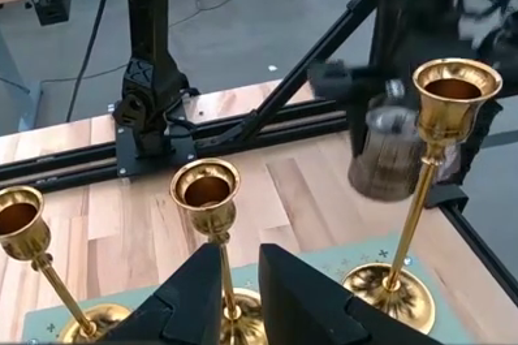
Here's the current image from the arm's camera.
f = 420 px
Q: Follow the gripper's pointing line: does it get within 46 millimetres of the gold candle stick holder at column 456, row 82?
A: no
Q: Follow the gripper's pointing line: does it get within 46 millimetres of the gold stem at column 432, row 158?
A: no
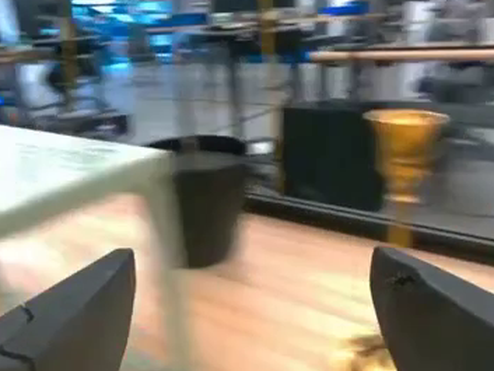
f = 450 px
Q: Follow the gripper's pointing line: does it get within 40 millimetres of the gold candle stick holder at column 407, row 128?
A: no
